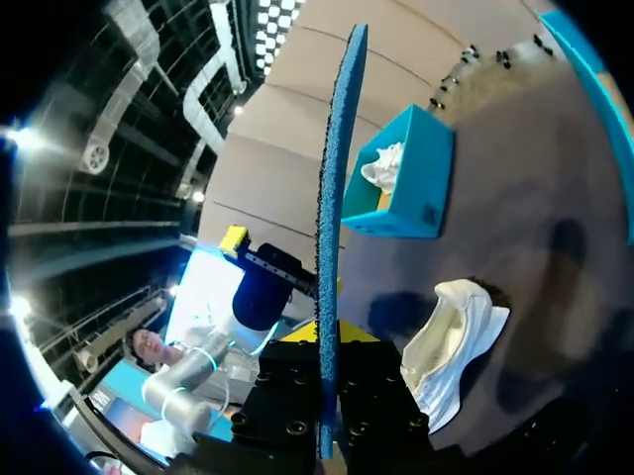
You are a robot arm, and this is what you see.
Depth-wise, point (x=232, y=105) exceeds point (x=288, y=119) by 3.03 m.
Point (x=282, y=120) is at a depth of 1.70 m.
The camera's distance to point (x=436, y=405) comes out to 0.20 m.
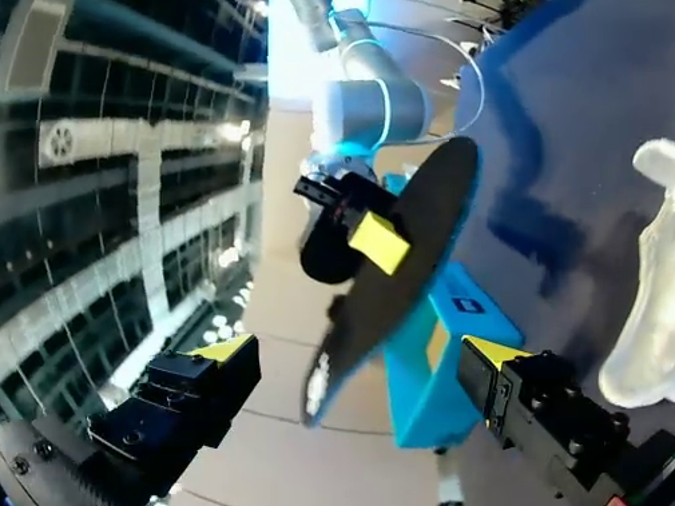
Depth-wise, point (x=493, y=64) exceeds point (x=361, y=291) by 0.34 m.
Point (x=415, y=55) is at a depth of 1.67 m.
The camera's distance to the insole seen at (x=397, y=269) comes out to 0.17 m.
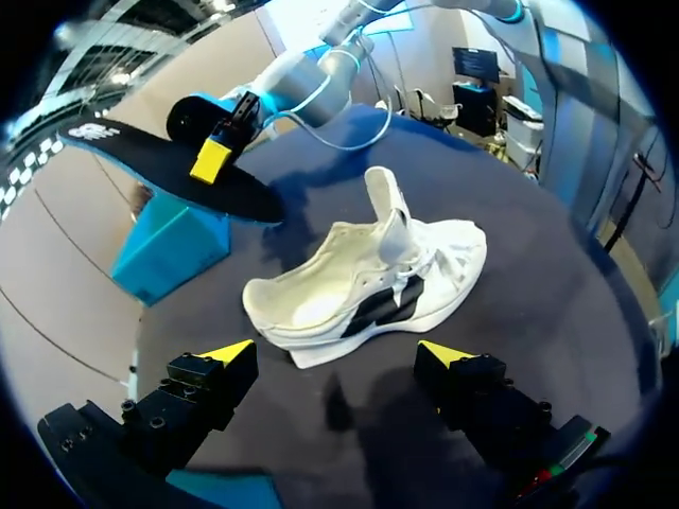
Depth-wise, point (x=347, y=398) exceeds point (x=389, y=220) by 0.08 m.
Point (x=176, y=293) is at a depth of 0.42 m.
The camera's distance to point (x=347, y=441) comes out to 0.18 m.
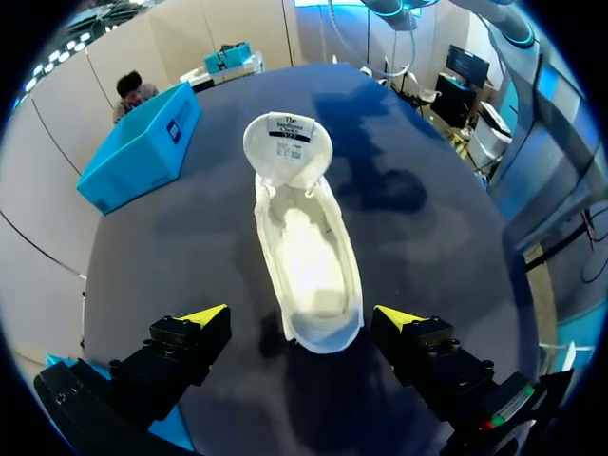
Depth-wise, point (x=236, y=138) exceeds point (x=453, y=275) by 0.19 m.
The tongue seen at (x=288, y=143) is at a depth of 0.15 m.
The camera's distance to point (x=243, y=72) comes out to 1.22 m.
